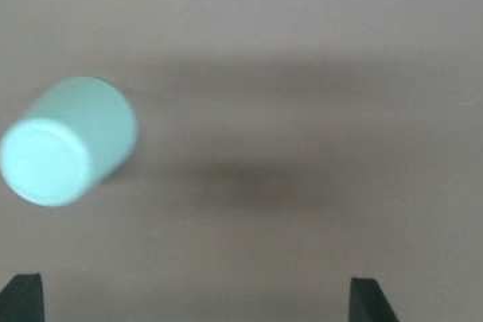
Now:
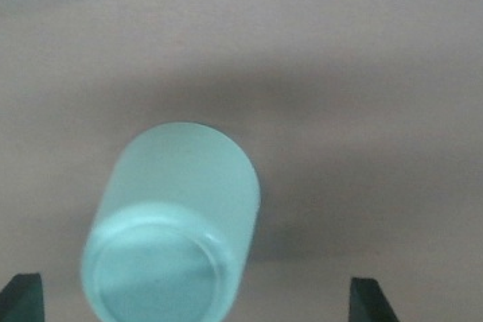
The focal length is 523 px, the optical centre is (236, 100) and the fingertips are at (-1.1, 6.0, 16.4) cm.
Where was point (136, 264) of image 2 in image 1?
[30, 151]
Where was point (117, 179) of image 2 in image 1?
[34, 105]
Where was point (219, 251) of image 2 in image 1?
[82, 154]
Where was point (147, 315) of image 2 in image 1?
[33, 183]
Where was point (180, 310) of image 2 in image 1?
[52, 182]
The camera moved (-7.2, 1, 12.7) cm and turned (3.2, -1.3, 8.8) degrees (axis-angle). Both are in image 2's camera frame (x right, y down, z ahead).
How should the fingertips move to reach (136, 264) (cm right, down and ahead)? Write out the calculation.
In image 1: (30, 151)
Lens distortion: small
With the camera's turn undone = (30, 151) rotated by (-3.2, 1.3, -8.8) degrees = (54, 210)
Disparity in x = 54 - 136 = -82 px
Pixels from centre = 54 - 236 = -182 px
Depth = (focal length * move right - pixels from centre * move ahead) / disparity = (523 * (-7.2) - (-182) * 12.7) / (-82) = (-3765.6 - (-2311.4)) / (-82) = -1454.2 / (-82) = 17.7 cm
Right of the camera = (x - centre x) * depth / focal length = (136 - 236) * 17.7 / 523 = -3.4 cm
Down from the camera = (y - centre y) * depth / focal length = (264 - 100) * 17.7 / 523 = 5.6 cm
Offset = (right, down, depth) - fingertips = (-3.4, 5.6, 17.7) - (-1.1, 6.0, 16.4) = (-2.3, -0.4, 1.3) cm
If I closed now, would that point be between the fingertips? maybe
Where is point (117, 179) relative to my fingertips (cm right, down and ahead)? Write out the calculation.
In image 1: (34, 105)
Lens distortion: small
With the camera's turn undone = (34, 105) rotated by (-3.2, 1.3, -8.8) degrees = (52, 164)
Disparity in x = 52 - 117 = -65 px
Pixels from centre = 52 - 236 = -184 px
Depth = (focal length * move right - pixels from centre * move ahead) / disparity = (523 * (-7.2) - (-184) * 12.7) / (-65) = (-3765.6 - (-2336.8)) / (-65) = -1428.8 / (-65) = 22.0 cm
Right of the camera = (x - centre x) * depth / focal length = (117 - 236) * 22.0 / 523 = -5.0 cm
Down from the camera = (y - centre y) * depth / focal length = (179 - 100) * 22.0 / 523 = 3.3 cm
Offset = (right, down, depth) - fingertips = (-5.0, 3.3, 22.0) - (-1.1, 6.0, 16.4) = (-3.9, -2.7, 5.6) cm
If I closed now, would that point be between the fingertips? no
